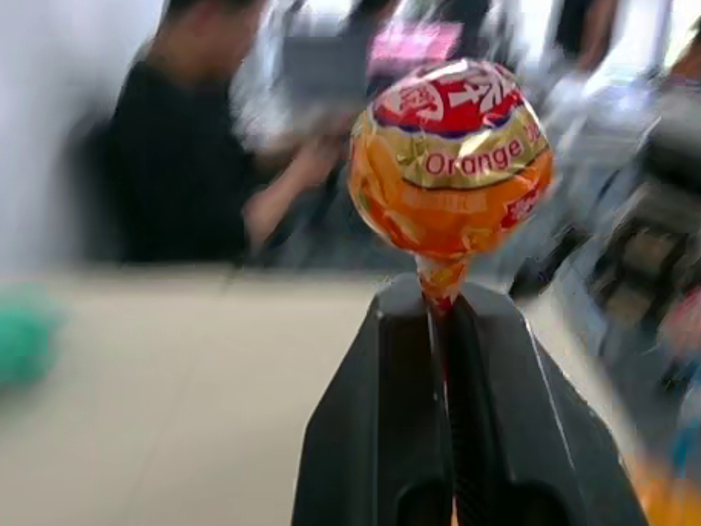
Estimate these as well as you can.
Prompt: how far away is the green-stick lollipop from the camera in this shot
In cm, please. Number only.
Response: not in this picture

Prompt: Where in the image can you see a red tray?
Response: not in view

Prompt: Estimate the real-world distance between the surface at (428, 324) and the surface at (391, 221). In cm, please. Number only.
Response: 1.5

Prompt: How much distance separates the camera from the surface at (471, 313) (cm)? Number only.
Response: 8.2

